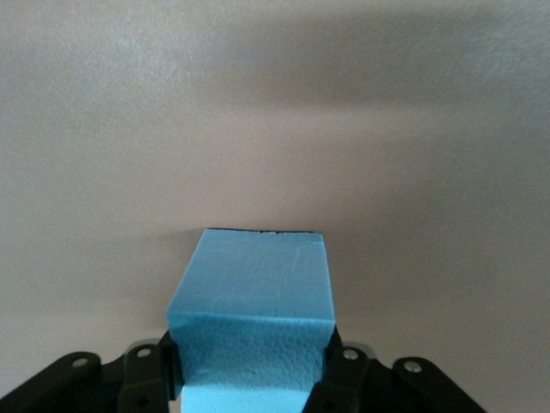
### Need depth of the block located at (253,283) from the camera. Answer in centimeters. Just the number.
12.7

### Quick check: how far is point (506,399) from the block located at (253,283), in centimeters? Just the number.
18.9

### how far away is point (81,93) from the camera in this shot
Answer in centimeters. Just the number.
13.9

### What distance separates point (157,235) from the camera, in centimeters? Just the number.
16.6

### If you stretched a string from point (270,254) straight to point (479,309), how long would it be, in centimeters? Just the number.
12.0

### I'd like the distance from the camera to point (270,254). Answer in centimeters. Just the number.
14.4

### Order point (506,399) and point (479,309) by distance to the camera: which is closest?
point (479,309)

